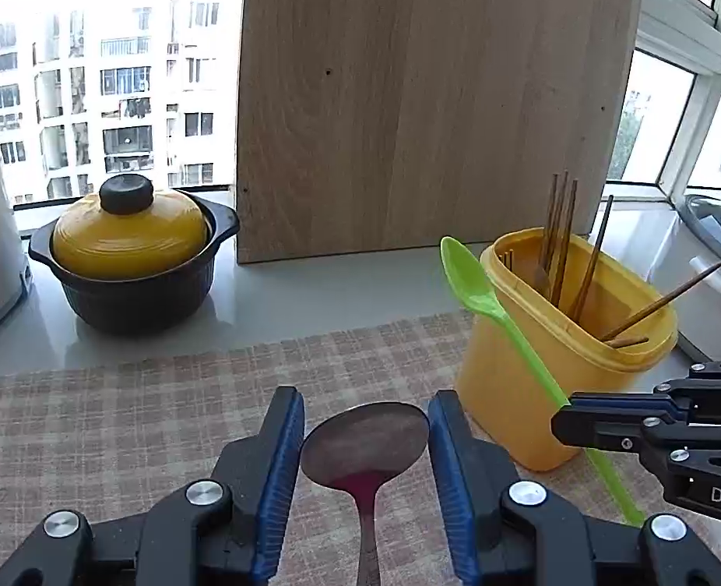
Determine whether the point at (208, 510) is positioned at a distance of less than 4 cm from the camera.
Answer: no
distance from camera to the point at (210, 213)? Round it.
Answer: Depth: 45 cm.
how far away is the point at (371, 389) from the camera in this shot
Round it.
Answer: Roughly 40 cm from the viewpoint.
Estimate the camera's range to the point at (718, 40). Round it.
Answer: Approximately 65 cm.
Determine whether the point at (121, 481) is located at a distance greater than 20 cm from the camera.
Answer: yes
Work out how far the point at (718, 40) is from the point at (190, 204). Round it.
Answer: Around 99 cm.
